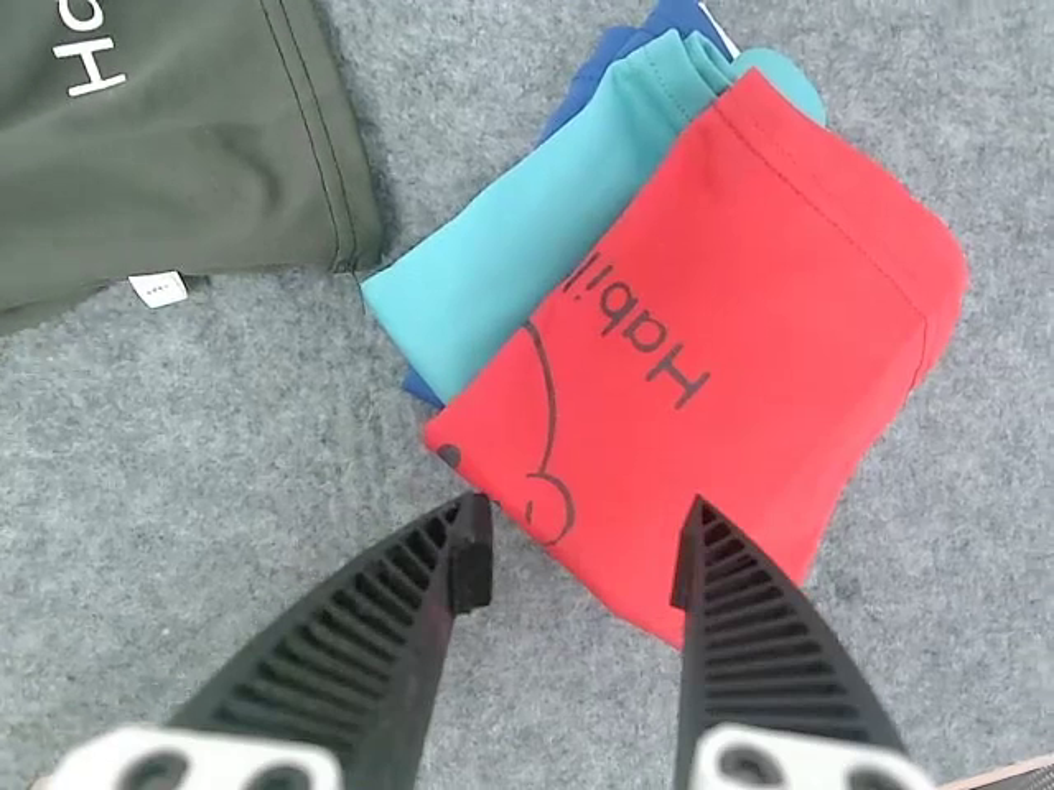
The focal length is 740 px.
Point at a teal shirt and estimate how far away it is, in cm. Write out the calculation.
Pixel: (455, 297)
Endpoints: (392, 336), (771, 52)
Size in the image = √((771 − 392)² + (336 − 52)²) = 474 px
Real size ≈ 17.2 cm
Distance from the camera = focal length × real size / size in the image = 740 × 17.2 / 474 = 26.9 cm
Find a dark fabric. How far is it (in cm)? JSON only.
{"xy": [181, 135], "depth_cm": 26.8}
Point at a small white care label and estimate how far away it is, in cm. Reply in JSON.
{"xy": [162, 288], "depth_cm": 26.8}
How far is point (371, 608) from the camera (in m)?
0.101
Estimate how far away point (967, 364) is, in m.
0.352
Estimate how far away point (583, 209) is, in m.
0.254
